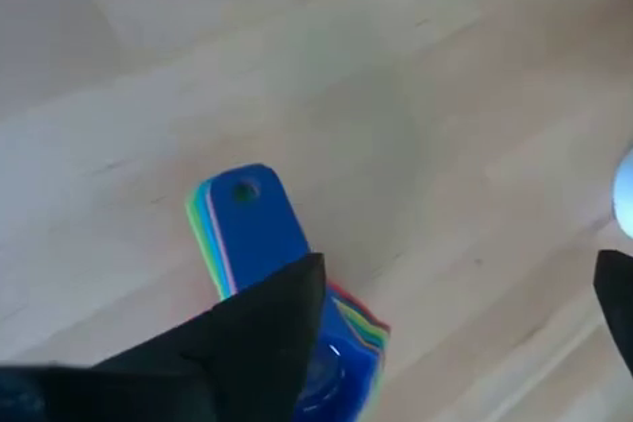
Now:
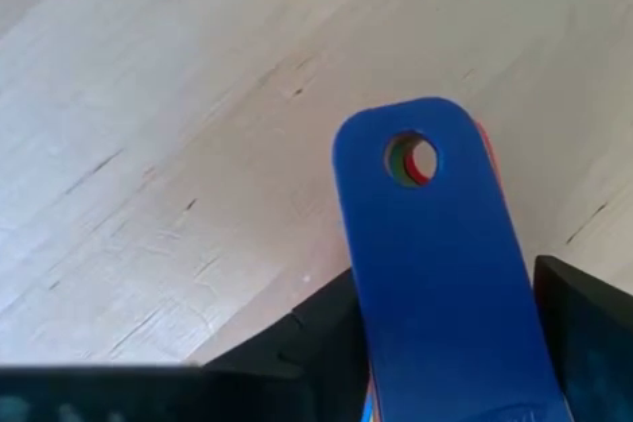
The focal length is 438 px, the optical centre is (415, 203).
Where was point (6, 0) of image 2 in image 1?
[106, 75]
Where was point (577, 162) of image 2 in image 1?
[380, 227]
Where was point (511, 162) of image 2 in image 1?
[343, 218]
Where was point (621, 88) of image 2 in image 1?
[409, 194]
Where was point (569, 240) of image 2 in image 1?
[369, 271]
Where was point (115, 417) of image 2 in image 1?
on the gripper
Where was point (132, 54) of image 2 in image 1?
[159, 114]
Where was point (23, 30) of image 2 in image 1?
[108, 89]
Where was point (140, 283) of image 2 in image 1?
[114, 234]
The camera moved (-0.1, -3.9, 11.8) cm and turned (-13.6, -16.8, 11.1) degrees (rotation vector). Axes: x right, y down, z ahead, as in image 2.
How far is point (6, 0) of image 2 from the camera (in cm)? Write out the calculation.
Match in image 1: (106, 75)
Lens distortion: small
Corrected for the turn = (106, 75) rotated by (13.6, 16.8, -11.1) degrees = (227, 30)
Disparity in x = 227 - 6 = 221 px
Pixels from centre = 227 - 415 = -188 px
Depth = (focal length × move right - pixels from centre × move ahead) / disparity = (438 × (-0.1) - (-188) × 11.8) / 221 = (-43.8 - (-2218.4)) / 221 = 2174.6 / 221 = 9.8 cm
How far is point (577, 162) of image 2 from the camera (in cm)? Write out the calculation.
Match in image 1: (380, 227)
Lens distortion: small
Corrected for the turn = (380, 227) rotated by (13.6, 16.8, -11.1) degrees = (505, 115)
Disparity in x = 505 - 577 = -72 px
Pixels from centre = 505 - 415 = 90 px
Depth = (focal length × move right - pixels from centre × move ahead) / disparity = (438 × (-0.1) - 90 × 11.8) / (-72) = (-43.8 - 1062) / (-72) = -1105.8 / (-72) = 15.4 cm
